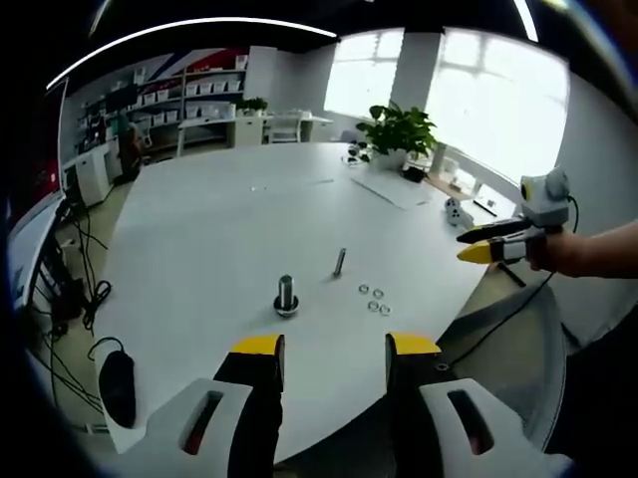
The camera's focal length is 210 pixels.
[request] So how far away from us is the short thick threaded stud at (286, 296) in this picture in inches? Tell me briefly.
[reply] Looking through the camera, the short thick threaded stud at (286, 296) is about 10.5 inches away.
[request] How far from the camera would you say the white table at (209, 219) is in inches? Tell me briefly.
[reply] In this image, the depth of the white table at (209, 219) is roughly 17.2 inches.
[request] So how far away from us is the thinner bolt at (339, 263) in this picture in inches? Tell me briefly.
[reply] The z-distance from the camera to the thinner bolt at (339, 263) is 13.8 inches.
